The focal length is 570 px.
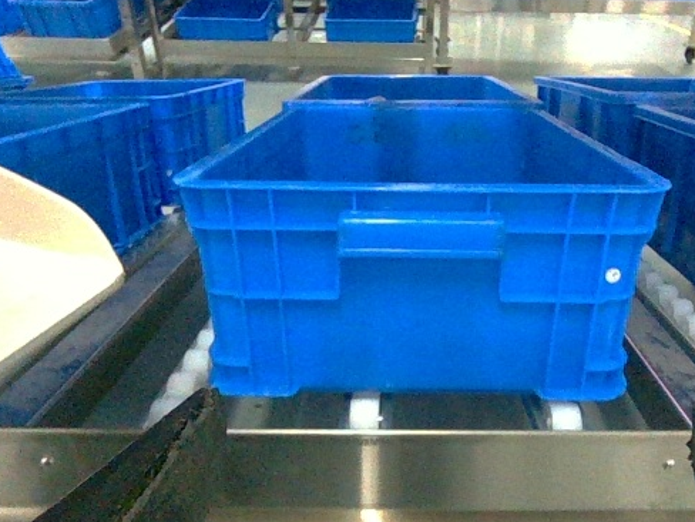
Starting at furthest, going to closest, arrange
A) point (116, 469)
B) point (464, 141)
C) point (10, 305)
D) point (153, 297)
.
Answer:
point (464, 141), point (153, 297), point (10, 305), point (116, 469)

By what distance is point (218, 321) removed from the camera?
0.410 meters

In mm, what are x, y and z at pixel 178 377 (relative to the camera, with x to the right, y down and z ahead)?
(-136, 95, 473)

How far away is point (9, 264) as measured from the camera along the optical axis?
0.290 meters

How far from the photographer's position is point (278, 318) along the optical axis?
40.3 cm

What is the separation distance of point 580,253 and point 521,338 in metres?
0.073

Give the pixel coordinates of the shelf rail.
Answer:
[449,462]

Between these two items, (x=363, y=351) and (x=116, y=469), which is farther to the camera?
(x=363, y=351)

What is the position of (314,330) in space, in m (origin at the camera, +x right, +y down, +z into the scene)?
(-0.023, 0.049, 0.405)

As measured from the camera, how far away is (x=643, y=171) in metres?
0.389

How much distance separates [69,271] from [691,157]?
0.613 meters

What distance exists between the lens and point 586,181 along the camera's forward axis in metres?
0.502

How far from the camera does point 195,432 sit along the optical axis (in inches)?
3.41

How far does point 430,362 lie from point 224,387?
15.2cm

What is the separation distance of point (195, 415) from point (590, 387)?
1.239 feet

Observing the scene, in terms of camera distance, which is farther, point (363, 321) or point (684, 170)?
point (684, 170)

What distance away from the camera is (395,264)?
1.239 ft

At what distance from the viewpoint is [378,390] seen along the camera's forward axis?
421mm
